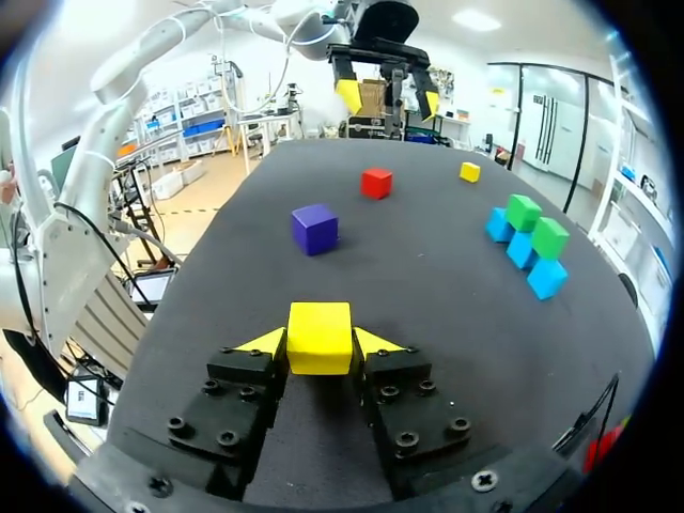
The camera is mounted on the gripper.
Question: Check if the spot at (x=250, y=268) is closer to camera than the spot at (x=290, y=401). (Y/N)
Answer: N

Question: Say the depth of the spot at (x=499, y=271). Measure in m. No need to be exact.
Answer: 0.17 m

Question: How far is the spot at (x=232, y=144) from me, looking through this camera (m)? No need to be exact.
Answer: 3.42 m

Question: The spot at (x=353, y=131) is further than the spot at (x=177, y=184) by how much (m)? No need to be exact.
Answer: 0.89 m

Question: depth from camera for the spot at (x=418, y=341)
Measure in m. No need to be exact.
Answer: 0.13 m

